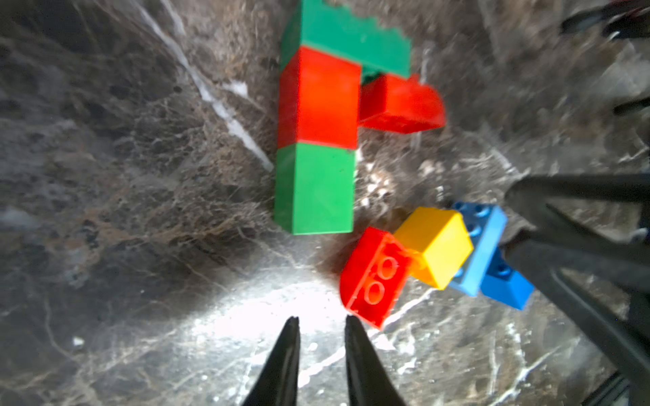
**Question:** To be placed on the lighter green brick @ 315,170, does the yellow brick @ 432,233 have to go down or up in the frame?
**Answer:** up

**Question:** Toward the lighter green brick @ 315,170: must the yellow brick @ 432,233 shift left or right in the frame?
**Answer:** left

